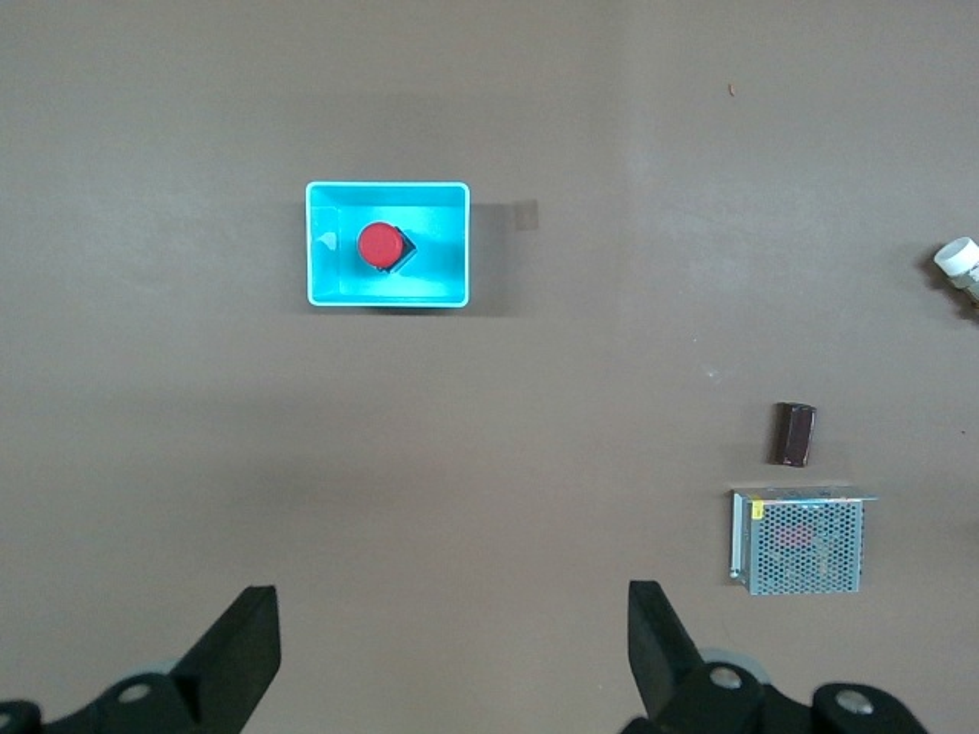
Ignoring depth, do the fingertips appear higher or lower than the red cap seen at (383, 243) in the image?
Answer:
The fingertips are lower in the image.
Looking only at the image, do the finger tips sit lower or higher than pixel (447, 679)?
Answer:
The finger tips are higher in the image.
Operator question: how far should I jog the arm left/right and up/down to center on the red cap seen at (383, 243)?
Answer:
Roughly 8.6 cm left and 14.3 cm up.
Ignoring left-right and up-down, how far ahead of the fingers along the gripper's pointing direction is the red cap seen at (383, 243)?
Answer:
The red cap seen at (383, 243) is 36.2 cm ahead.
